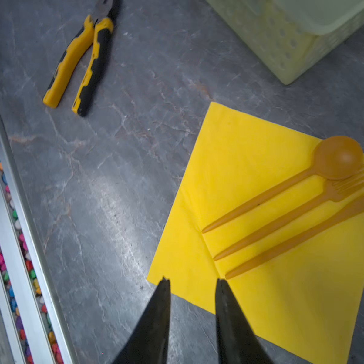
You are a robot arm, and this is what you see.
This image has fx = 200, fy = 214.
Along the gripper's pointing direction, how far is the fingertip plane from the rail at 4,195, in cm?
15.3 cm

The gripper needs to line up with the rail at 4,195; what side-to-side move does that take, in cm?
22.6 cm to the left

